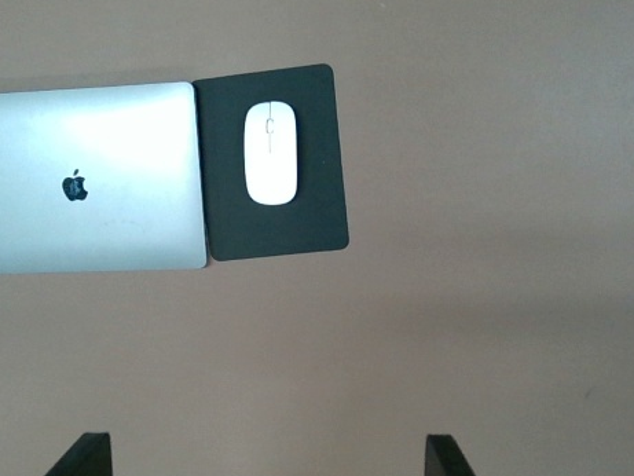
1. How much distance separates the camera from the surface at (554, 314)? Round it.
Approximately 62 cm
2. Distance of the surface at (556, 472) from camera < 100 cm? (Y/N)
Y
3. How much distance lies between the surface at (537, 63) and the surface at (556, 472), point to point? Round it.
Approximately 48 cm
